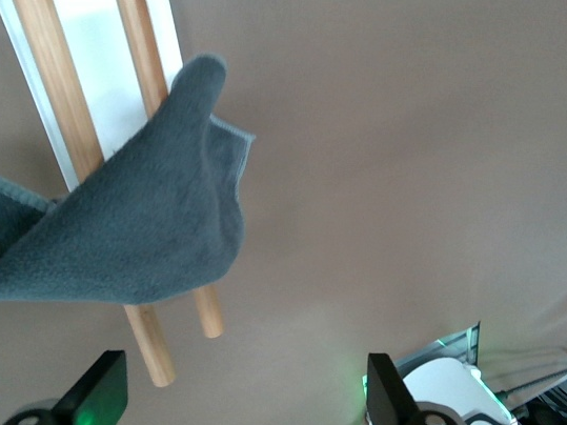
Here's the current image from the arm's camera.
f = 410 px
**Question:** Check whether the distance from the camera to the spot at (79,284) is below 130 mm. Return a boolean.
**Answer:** false

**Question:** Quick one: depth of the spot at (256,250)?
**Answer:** roughly 399 mm

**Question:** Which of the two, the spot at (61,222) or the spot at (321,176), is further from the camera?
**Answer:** the spot at (321,176)

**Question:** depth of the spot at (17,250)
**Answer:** roughly 173 mm

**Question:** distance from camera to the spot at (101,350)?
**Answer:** roughly 377 mm

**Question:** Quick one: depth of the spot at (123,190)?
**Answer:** roughly 193 mm

